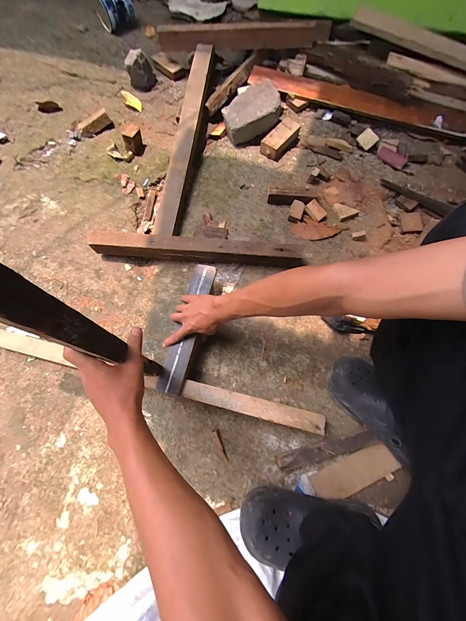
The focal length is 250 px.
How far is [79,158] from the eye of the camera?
865 mm

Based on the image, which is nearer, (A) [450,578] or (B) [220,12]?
(A) [450,578]

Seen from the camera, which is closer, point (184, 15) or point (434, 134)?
point (434, 134)

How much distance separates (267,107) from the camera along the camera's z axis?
2.617 feet

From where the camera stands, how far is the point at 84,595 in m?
0.486

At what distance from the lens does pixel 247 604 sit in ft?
0.641

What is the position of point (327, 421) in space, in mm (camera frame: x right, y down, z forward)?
(218, 257, 585)

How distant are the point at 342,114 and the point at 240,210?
1.831 ft

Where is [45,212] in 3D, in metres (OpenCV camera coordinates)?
(-0.580, -0.303, 0.784)

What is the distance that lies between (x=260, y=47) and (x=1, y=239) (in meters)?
1.086

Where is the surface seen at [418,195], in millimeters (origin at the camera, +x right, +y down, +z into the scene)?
(591, -367, 807)

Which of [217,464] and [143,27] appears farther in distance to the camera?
[143,27]

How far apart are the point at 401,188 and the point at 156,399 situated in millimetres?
973

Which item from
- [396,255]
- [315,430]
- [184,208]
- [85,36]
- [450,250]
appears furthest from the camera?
[85,36]

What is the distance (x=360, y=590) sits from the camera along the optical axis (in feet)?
0.975

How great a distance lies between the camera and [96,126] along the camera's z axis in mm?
879

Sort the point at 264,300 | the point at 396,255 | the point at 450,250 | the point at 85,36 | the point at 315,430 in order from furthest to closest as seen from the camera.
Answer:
the point at 85,36
the point at 315,430
the point at 264,300
the point at 396,255
the point at 450,250

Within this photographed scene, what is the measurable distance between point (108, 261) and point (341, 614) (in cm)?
80.6

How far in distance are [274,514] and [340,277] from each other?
1.414 feet

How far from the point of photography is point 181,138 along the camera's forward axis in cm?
79.0

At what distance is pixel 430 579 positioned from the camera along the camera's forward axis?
0.263m

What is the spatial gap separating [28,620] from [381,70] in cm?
173.4

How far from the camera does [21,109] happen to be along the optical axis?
3.091ft
